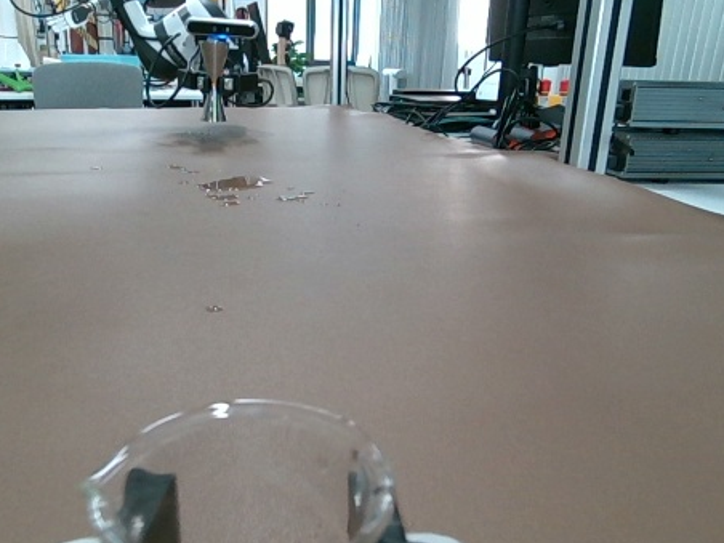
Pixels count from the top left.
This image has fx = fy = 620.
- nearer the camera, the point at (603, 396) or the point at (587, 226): the point at (603, 396)
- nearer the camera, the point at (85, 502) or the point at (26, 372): the point at (85, 502)
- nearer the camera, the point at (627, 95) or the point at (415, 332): the point at (415, 332)
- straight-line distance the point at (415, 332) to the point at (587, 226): 27.5 cm
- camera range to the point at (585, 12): 70.5 cm
